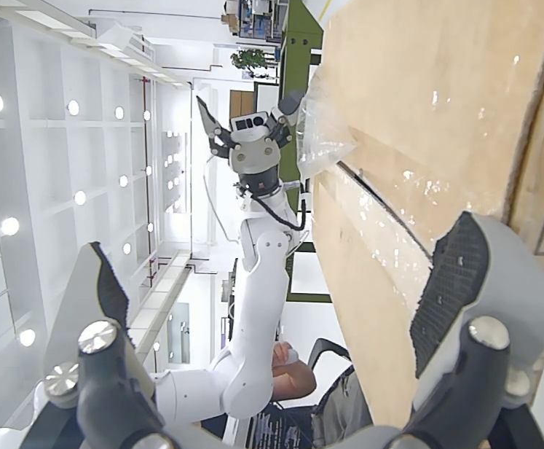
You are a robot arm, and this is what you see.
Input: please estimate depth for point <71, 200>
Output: Approximately 5431 millimetres.
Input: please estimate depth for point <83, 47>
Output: Approximately 5544 millimetres.
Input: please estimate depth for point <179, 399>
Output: Approximately 569 millimetres.
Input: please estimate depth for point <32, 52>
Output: Approximately 4651 millimetres.
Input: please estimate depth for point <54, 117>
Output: Approximately 5120 millimetres.
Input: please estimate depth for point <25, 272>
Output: Approximately 4748 millimetres.
